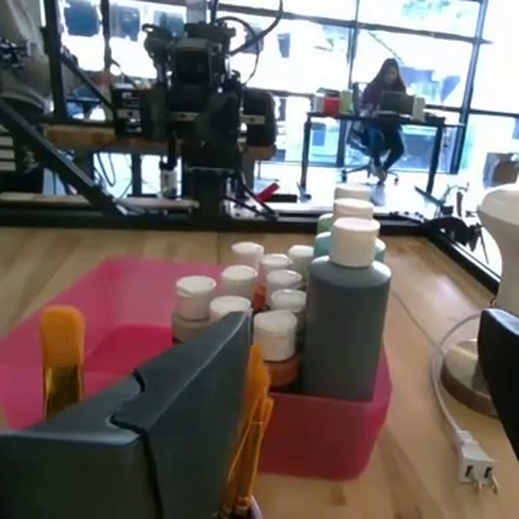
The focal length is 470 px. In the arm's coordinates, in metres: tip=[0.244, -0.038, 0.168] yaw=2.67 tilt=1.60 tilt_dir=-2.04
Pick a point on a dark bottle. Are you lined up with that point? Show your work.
Dark bottle: at (351, 279)
Where the gripper would land if it went straight down: below the image
Offset right in the image ≈ 0.004 m
Offset up in the image ≈ 0.147 m
Image right, in the arm's axes = (cos(yaw), sin(yaw)) = (cos(2.67), sin(2.67)) = (-0.891, 0.454)
Image up, in the arm's axes = (-sin(yaw), cos(yaw)) = (-0.454, -0.891)
Move = offset right × image right + offset up × image up = 0.004 × (-0.891, 0.454) + 0.147 × (-0.454, -0.891) = (-0.070, -0.129) m
New position = tip + move = (0.244, -0.038) + (-0.070, -0.129) = (0.174, -0.167) m
Distance to move = √((-0.070)² + (-0.129)²) = 0.147 m
Lined up (within 0.02 m)? 0.147 ≥ 0.02, so no
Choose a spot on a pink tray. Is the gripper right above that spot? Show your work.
Pink tray: at (322, 432)
Where the gripper would land if it went straight down: below the image
Offset right in the image ≈ -0.008 m
Offset up in the image ≈ 0.136 m
Image right, in the arm's axes = (cos(yaw), sin(yaw)) = (cos(2.67), sin(2.67)) = (-0.891, 0.454)
Image up, in the arm's axes = (-sin(yaw), cos(yaw)) = (-0.454, -0.891)
Move = offset right × image right + offset up × image up = -0.008 × (-0.891, 0.454) + 0.136 × (-0.454, -0.891) = (-0.055, -0.125) m
New position = tip + move = (0.244, -0.038) + (-0.055, -0.125) = (0.189, -0.163) m
Distance to move = √((-0.055)² + (-0.125)²) = 0.137 m
Lined up (within 0.02 m)? 0.137 ≥ 0.02, so no
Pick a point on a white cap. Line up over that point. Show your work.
White cap: at (354, 234)
Where the gripper would land if it went straight down: below the image
Offset right in the image ≈ 0.003 m
Offset up in the image ≈ 0.154 m
Image right, in the arm's axes = (cos(yaw), sin(yaw)) = (cos(2.67), sin(2.67)) = (-0.891, 0.454)
Image up, in the arm's axes = (-sin(yaw), cos(yaw)) = (-0.454, -0.891)
Move = offset right × image right + offset up × image up = 0.003 × (-0.891, 0.454) + 0.154 × (-0.454, -0.891) = (-0.073, -0.136) m
New position = tip + move = (0.244, -0.038) + (-0.073, -0.136) = (0.171, -0.174) m
Distance to move = √((-0.073)² + (-0.136)²) = 0.154 m
Already lined up (within 0.02 m)? 0.154 ≥ 0.02, so no
